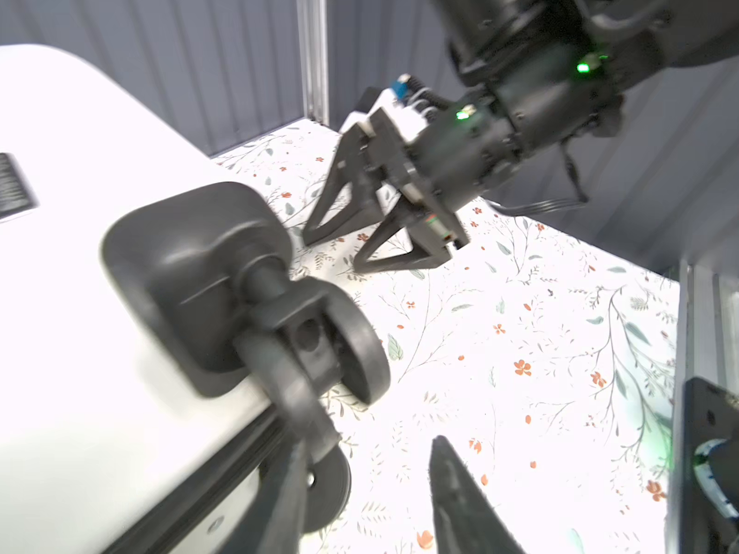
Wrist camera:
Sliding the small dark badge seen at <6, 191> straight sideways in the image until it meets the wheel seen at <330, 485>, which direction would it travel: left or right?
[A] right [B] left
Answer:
[A]
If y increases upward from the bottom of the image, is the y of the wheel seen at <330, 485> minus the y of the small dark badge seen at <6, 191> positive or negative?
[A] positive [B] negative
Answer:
[B]
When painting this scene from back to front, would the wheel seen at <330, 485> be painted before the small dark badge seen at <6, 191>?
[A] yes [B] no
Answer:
[A]
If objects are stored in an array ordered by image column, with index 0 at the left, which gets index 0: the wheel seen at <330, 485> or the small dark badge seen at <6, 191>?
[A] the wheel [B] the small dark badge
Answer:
[B]
